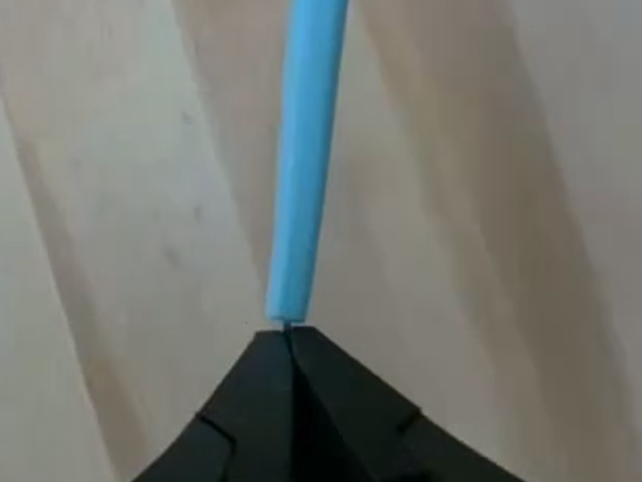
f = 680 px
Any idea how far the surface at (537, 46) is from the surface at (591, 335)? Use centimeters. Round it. In the real scene, the surface at (537, 46) and the surface at (591, 335) are separated by 7 cm, point to point.
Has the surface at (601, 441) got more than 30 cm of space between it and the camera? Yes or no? No
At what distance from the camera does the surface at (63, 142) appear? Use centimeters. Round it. From where the picture was taken, the surface at (63, 142) is about 15 cm away.
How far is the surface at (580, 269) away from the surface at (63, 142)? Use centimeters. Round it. The distance separating the surface at (580, 269) and the surface at (63, 142) is roughly 13 cm.
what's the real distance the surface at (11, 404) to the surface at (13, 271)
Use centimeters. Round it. Measured point to point, the surface at (11, 404) and the surface at (13, 271) are 3 cm apart.
